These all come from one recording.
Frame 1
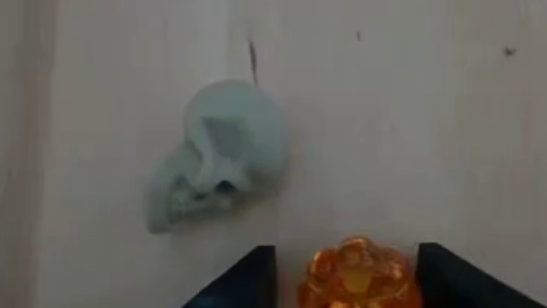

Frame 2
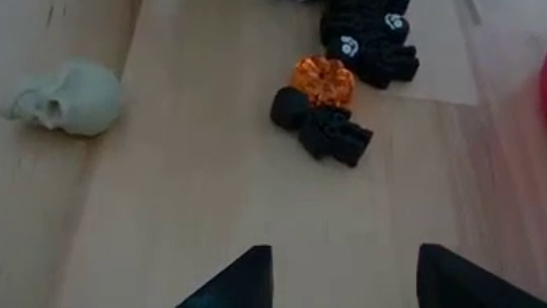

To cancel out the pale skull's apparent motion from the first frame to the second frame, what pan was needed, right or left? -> left
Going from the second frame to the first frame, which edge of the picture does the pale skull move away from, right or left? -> left
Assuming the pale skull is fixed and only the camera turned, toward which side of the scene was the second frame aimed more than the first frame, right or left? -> right
